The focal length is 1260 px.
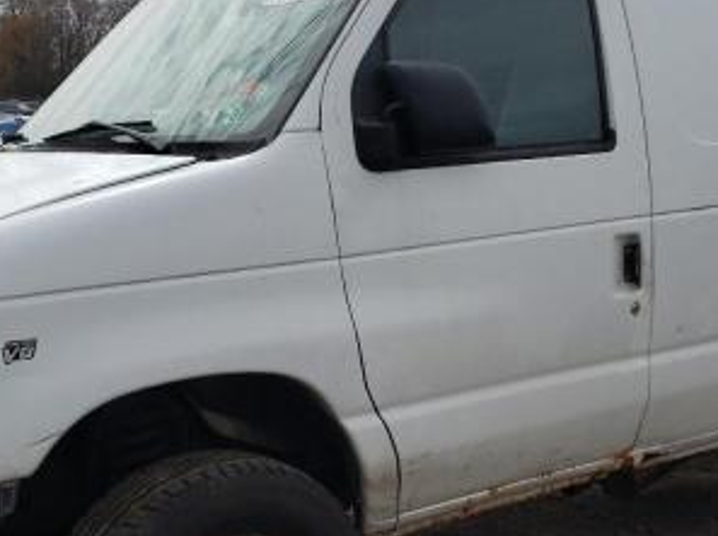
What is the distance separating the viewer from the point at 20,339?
109 inches

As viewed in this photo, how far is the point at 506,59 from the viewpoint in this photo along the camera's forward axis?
11.6ft

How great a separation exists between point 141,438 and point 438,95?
1.15 metres

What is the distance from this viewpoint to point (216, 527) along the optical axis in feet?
9.77

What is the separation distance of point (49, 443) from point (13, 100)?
7482 cm

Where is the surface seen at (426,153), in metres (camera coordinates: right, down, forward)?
(0.17, -0.29, 3.24)

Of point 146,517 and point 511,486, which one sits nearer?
point 146,517

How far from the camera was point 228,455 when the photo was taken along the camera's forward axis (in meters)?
3.14

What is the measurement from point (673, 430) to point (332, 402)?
1.29 m

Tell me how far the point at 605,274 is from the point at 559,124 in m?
0.44

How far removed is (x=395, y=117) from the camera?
3186mm

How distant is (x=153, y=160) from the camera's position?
315 centimetres

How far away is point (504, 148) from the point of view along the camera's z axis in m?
3.45

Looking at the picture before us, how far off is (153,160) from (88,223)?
351mm

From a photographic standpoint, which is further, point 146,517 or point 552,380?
point 552,380

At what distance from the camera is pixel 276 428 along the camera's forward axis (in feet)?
11.1

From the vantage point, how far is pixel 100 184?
3.00 m

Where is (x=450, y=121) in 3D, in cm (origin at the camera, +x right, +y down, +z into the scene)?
(23, -36, 313)

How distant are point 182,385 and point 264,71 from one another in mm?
840

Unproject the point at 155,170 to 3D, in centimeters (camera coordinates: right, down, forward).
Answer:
(-48, -23, 305)
